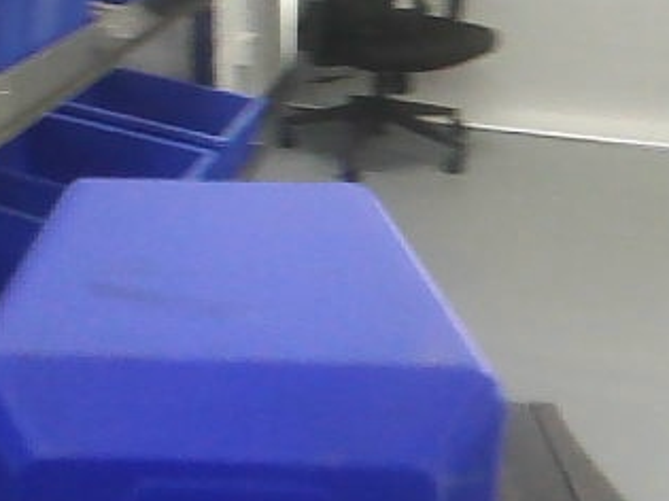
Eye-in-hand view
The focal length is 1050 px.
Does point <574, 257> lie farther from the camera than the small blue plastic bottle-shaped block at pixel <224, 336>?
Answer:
Yes
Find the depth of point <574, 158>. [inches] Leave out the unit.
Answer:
165.3
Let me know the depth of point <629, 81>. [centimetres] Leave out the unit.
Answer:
423.0
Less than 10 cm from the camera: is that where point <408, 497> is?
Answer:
Yes
